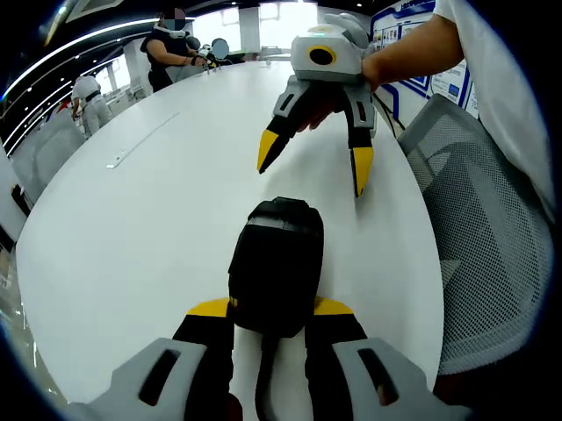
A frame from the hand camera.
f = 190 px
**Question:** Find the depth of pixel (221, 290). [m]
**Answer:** 0.147 metres.

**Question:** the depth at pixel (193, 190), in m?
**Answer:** 0.224 metres.

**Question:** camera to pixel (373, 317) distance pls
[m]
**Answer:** 0.129 metres.

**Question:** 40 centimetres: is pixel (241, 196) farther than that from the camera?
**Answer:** Nope.

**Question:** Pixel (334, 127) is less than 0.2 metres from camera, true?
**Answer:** Nope.

